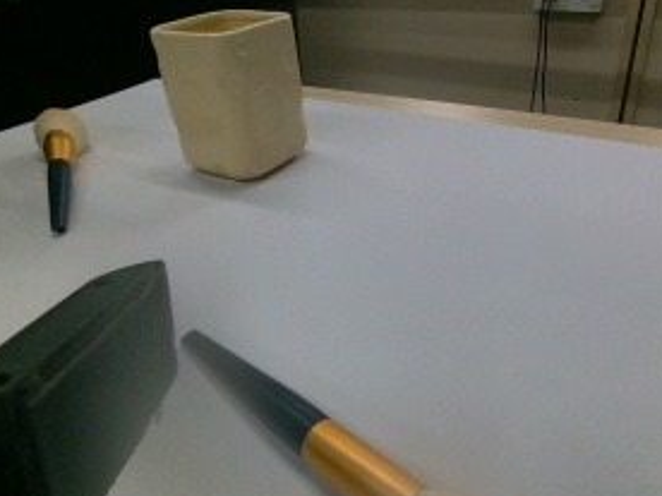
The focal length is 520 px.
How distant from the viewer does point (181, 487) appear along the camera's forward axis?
19.0cm

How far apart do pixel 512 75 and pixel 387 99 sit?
989mm

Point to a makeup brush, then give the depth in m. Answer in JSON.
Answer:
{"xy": [56, 161], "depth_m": 0.426}

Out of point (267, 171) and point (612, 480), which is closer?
point (612, 480)

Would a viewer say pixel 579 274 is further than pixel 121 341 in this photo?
Yes

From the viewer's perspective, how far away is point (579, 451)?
178mm

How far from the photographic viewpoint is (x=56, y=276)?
318mm

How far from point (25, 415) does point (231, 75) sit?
0.328 metres

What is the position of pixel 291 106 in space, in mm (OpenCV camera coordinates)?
(-29, -108, 399)

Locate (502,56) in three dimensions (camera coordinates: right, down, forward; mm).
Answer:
(481, -538, 1415)

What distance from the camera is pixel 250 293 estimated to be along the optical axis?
0.925 feet

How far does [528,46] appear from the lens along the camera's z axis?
4.471 feet

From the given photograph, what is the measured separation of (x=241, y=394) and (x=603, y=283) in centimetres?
18.2

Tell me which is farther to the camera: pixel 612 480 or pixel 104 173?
pixel 104 173

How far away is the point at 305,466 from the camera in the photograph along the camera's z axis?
0.189 m

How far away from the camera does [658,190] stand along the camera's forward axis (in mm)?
324

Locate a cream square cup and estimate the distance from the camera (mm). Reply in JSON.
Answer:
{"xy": [231, 89], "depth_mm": 358}

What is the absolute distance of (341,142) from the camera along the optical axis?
44.9 centimetres

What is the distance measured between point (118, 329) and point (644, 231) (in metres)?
0.300
